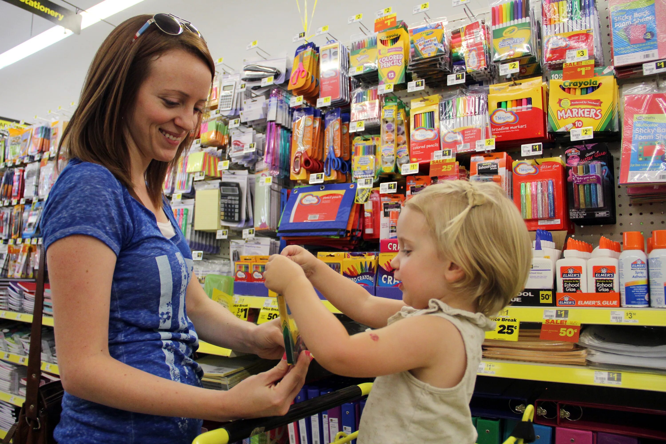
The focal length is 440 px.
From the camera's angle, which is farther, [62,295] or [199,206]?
[199,206]

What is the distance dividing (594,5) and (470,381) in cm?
201

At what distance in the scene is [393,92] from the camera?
2.84 metres

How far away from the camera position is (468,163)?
2.43m

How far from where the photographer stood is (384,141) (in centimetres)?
250

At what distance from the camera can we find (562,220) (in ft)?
6.52

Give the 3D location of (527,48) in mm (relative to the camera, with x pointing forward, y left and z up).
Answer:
(2152, -945, 842)

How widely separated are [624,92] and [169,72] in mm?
1982

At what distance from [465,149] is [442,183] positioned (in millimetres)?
1296

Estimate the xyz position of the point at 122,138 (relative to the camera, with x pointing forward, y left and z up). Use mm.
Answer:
(944, 449, 177)

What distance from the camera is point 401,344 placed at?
821 millimetres

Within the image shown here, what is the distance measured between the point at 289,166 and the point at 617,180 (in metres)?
1.89

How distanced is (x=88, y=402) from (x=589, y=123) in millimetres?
2152

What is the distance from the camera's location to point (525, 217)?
2051 millimetres

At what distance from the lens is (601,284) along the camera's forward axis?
1593mm

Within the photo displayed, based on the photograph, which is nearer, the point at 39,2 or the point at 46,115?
the point at 39,2

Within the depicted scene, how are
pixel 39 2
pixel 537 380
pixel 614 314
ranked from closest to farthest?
pixel 614 314, pixel 537 380, pixel 39 2

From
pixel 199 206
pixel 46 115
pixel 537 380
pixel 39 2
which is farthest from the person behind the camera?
pixel 46 115

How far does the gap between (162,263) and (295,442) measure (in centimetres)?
157

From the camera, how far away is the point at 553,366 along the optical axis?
1582 mm

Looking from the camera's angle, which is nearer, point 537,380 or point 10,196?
point 537,380

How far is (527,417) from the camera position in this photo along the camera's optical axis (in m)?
1.23

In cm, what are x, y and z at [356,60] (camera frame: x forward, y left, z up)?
(269, -14, 98)
